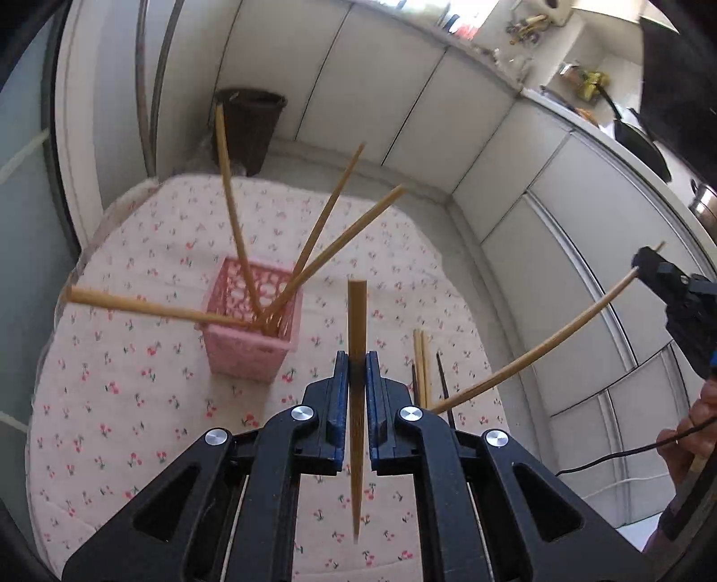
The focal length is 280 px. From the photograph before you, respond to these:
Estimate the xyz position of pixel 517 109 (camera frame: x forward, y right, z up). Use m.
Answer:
(0.862, 0.695, 0.799)

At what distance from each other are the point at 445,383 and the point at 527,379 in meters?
0.639

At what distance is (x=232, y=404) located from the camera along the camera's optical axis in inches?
9.03

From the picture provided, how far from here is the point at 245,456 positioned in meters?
0.065

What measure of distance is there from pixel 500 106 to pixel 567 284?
2.741 feet

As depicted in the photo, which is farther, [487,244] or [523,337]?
[487,244]

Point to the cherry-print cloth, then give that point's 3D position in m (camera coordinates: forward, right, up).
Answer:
(135,394), at (0.185, -0.213, -0.098)

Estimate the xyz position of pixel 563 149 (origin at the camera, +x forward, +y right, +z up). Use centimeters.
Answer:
(66.9, 71.4, 50.0)

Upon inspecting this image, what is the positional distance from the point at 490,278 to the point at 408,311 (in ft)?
2.540

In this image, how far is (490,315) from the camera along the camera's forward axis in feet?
3.104

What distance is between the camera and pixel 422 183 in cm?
125.2

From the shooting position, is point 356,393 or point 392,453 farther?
point 356,393

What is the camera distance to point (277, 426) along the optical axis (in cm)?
7.2

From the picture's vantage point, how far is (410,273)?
0.443 metres

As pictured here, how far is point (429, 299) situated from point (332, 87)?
925 millimetres

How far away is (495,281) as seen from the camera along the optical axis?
0.985 metres

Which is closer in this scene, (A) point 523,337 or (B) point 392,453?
(B) point 392,453

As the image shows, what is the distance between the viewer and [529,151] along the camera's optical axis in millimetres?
823
